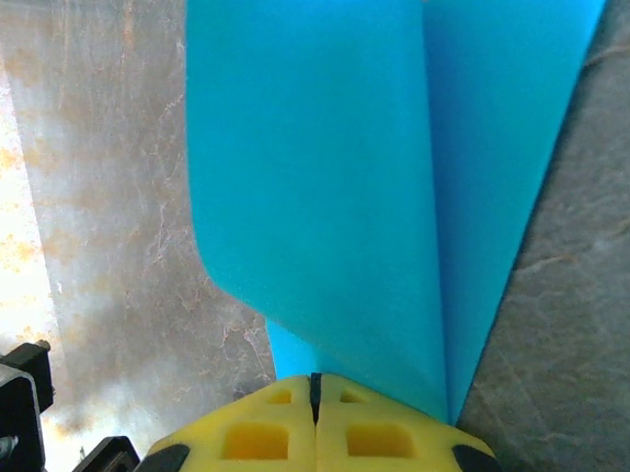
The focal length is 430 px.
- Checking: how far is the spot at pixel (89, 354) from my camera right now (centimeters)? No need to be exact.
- I'd estimate 40 cm.
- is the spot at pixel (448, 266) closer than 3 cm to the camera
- No
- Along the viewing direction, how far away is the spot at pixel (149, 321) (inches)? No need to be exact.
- I'd say 8 in.
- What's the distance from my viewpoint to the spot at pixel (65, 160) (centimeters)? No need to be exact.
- Estimated at 33 cm.
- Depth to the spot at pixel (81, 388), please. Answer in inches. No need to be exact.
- Roughly 20 in.
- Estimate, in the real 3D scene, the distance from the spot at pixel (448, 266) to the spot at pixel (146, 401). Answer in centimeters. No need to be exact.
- Roughly 24 cm in a straight line.
